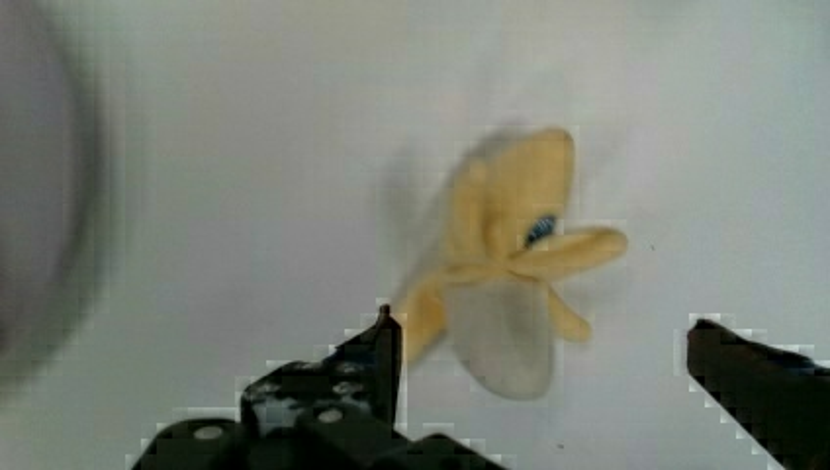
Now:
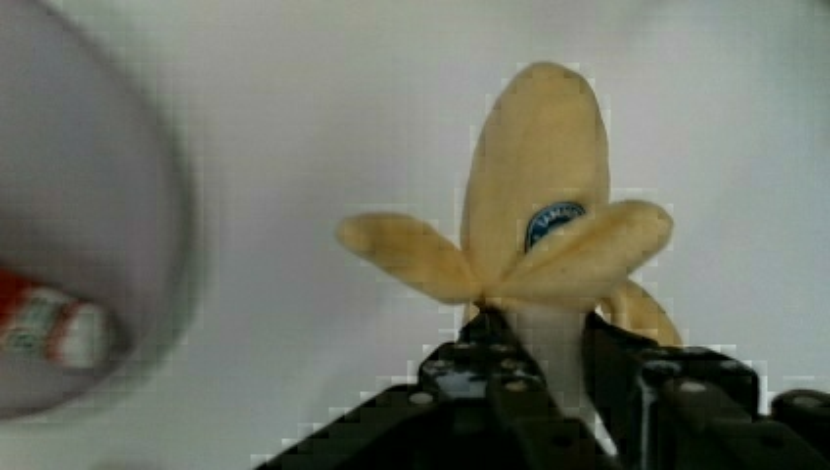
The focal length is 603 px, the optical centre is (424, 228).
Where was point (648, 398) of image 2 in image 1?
on the gripper
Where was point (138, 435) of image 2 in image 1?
out of view
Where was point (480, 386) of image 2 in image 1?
on the gripper
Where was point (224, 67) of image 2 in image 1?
[182, 44]
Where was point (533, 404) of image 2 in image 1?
on the gripper
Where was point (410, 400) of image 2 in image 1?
on the gripper
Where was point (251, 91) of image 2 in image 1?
[214, 73]
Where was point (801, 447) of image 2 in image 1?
on the gripper
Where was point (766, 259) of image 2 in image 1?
out of view
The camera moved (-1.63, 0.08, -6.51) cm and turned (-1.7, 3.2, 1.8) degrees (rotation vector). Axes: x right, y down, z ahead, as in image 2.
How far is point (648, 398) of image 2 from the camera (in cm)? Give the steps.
Same point in image 1: it moves with the camera, so can't triangulate
Estimated depth ≈ 12.1 cm
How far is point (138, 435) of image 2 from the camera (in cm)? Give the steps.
Same point in image 1: out of view, so can't triangulate
Estimated depth ≈ 32.0 cm
